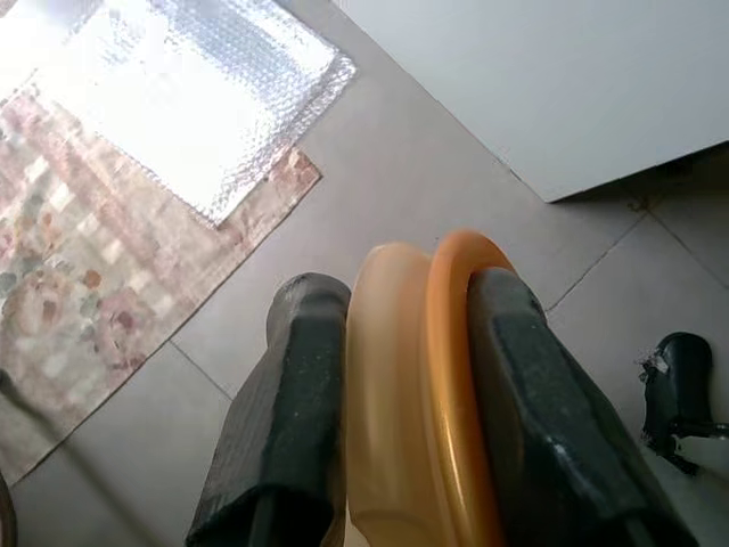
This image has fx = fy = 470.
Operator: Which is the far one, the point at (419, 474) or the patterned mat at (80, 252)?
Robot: the patterned mat at (80, 252)
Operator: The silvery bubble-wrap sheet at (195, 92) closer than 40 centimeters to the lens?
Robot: no
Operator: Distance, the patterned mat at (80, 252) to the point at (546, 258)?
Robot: 65.1 centimeters
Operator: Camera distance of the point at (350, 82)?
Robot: 61.8 centimeters
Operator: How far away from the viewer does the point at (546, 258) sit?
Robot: 63.0 centimeters
